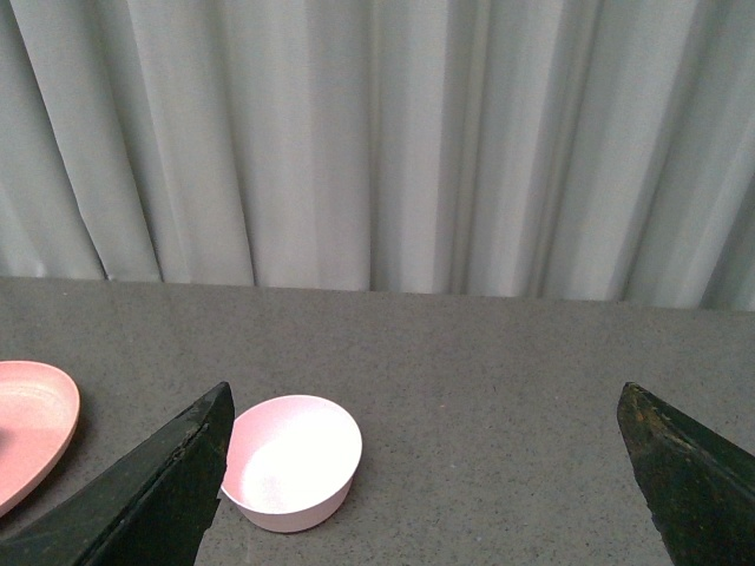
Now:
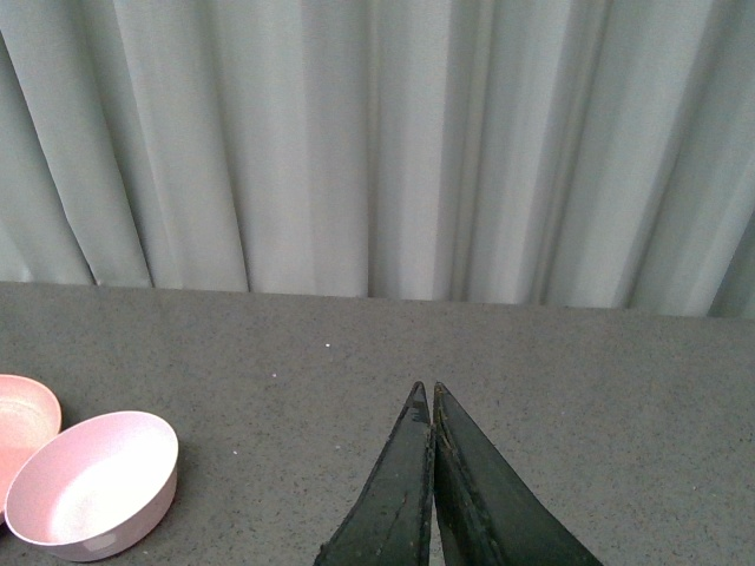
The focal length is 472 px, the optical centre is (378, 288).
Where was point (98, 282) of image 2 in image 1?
[110, 277]
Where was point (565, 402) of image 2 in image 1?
[559, 388]
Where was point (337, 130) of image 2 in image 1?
[340, 129]
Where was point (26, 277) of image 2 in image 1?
[40, 272]
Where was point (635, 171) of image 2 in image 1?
[626, 167]
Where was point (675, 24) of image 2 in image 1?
[661, 26]
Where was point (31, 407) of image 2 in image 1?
[50, 392]
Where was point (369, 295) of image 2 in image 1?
[371, 288]
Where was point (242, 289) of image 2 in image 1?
[248, 283]
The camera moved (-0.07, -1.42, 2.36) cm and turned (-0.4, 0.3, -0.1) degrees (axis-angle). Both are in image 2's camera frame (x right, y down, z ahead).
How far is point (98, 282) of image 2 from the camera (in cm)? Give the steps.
Same point in image 1: (110, 277)
Lens distortion: small
Corrected for the turn = (110, 277) rotated by (0.4, -0.3, 0.1) degrees = (107, 273)
Shift in x = 107 - 98 = 9 px, too small to triangulate
Depth: about 68.2 cm
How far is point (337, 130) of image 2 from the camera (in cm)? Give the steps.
Same point in image 1: (340, 129)
Lens distortion: small
Corrected for the turn = (340, 129) rotated by (0.4, -0.3, 0.1) degrees = (338, 125)
Shift in y = 125 - 130 = -5 px, too small to triangulate
Depth: about 55.1 cm
